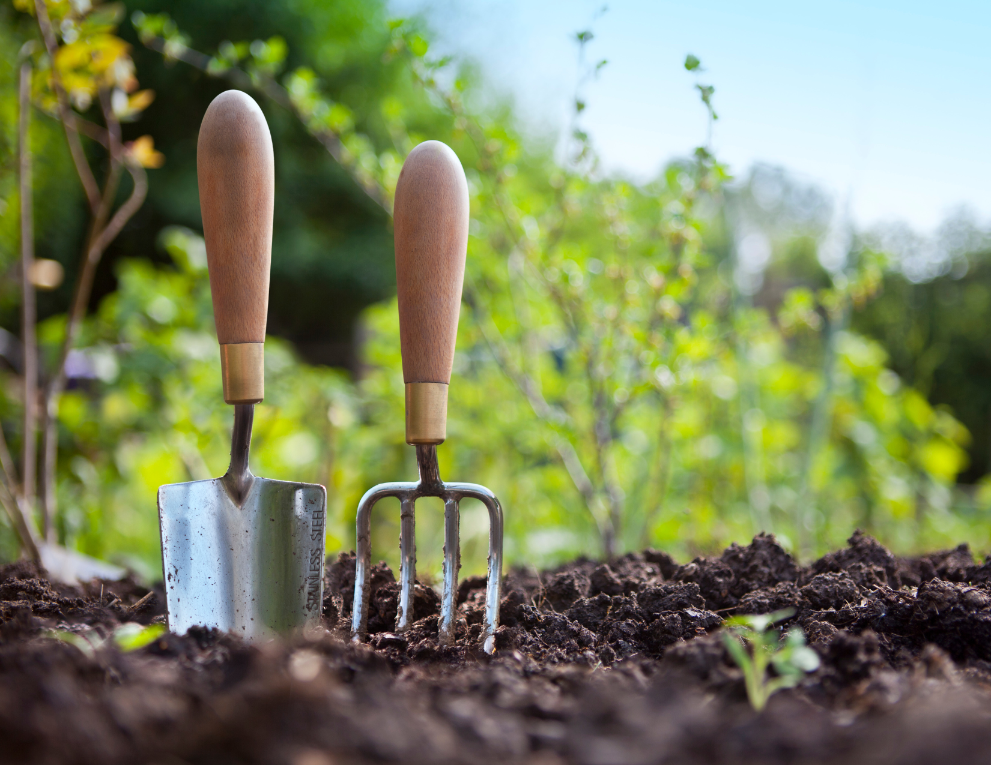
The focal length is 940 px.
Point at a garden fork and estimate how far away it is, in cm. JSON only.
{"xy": [426, 386], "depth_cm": 43.4}
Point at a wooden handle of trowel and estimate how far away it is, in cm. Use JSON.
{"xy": [238, 233], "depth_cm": 43.8}
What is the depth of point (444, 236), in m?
0.43
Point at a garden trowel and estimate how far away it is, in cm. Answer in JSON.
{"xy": [242, 513], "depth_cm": 46.3}
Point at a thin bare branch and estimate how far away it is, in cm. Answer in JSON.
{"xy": [29, 301], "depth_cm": 63.1}
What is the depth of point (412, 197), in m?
0.42
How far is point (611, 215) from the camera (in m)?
0.65
